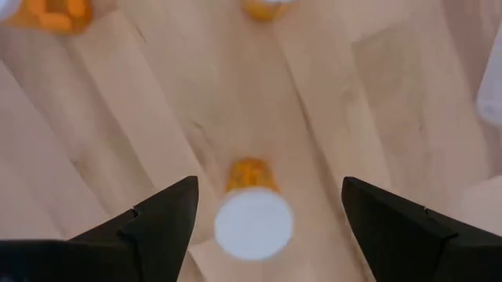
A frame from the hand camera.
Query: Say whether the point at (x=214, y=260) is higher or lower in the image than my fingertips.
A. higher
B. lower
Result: B
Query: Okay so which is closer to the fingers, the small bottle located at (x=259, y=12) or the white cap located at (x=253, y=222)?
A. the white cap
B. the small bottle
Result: A
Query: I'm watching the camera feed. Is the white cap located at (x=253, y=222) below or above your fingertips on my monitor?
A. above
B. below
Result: B
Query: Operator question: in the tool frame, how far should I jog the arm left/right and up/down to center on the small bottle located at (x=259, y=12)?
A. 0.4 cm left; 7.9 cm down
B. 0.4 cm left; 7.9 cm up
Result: B
